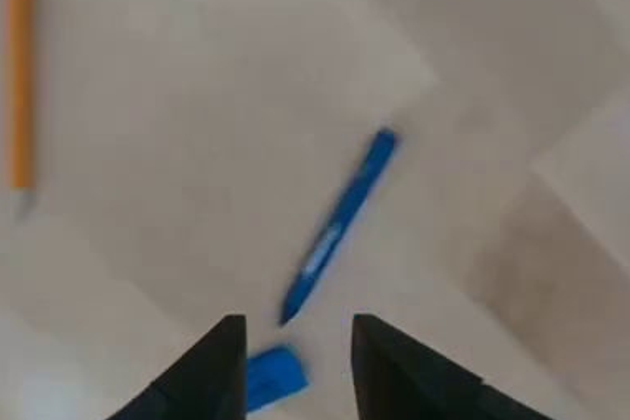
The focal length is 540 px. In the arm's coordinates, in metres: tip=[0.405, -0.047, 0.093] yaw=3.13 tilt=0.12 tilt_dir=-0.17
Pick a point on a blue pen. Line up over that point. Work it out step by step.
Blue pen: at (384, 144)
Going straight down, the gripper lands at: (322, 204)
Error right in the image ≈ 0.021 m
Error up in the image ≈ 0.023 m
Image right, in the arm's axes = (cos(yaw), sin(yaw)) = (cos(3.13), sin(3.13)) = (-1.000, 0.012)
Image up, in the arm's axes = (-sin(yaw), cos(yaw)) = (-0.012, -1.000)
Move = error right * image right + error up * image up = 0.021 * (-1.000, 0.012) + 0.023 * (-0.012, -1.000) = (-0.021, -0.023) m
New position = tip + move = (0.405, -0.047) + (-0.021, -0.023) = (0.384, -0.070) m
Length of the move = sqrt((-0.021)^2 + (-0.023)^2) = 0.031 m
Lined up already (within 0.02 m)? 0.031 >= 0.02, so no
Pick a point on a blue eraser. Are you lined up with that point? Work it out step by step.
Blue eraser: at (278, 381)
Going straight down, the gripper lands at: (322, 204)
Error right in the image ≈ -0.015 m
Error up in the image ≈ -0.077 m
Image right, in the arm's axes = (cos(yaw), sin(yaw)) = (cos(3.13), sin(3.13)) = (-1.000, 0.012)
Image up, in the arm's axes = (-sin(yaw), cos(yaw)) = (-0.012, -1.000)
Move = error right * image right + error up * image up = -0.015 * (-1.000, 0.012) + (-0.077) * (-0.012, -1.000) = (0.016, 0.077) m
New position = tip + move = (0.405, -0.047) + (0.016, 0.077) = (0.421, 0.030) m
Length of the move = sqrt(0.016^2 + 0.077^2) = 0.079 m
Lined up (within 0.02 m)? 0.079 >= 0.02, so no
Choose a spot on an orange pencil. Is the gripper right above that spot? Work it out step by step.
Orange pencil: at (20, 146)
Going straight down, the gripper lands at: (322, 204)
Error right in the image ≈ -0.114 m
Error up in the image ≈ 0.021 m
Image right, in the arm's axes = (cos(yaw), sin(yaw)) = (cos(3.13), sin(3.13)) = (-1.000, 0.012)
Image up, in the arm's axes = (-sin(yaw), cos(yaw)) = (-0.012, -1.000)
Move = error right * image right + error up * image up = -0.114 * (-1.000, 0.012) + 0.021 * (-0.012, -1.000) = (0.114, -0.022) m
New position = tip + move = (0.405, -0.047) + (0.114, -0.022) = (0.519, -0.069) m
Length of the move = sqrt(0.114^2 + (-0.022)^2) = 0.116 m
Lined up (within 0.02 m)? 0.116 >= 0.02, so no
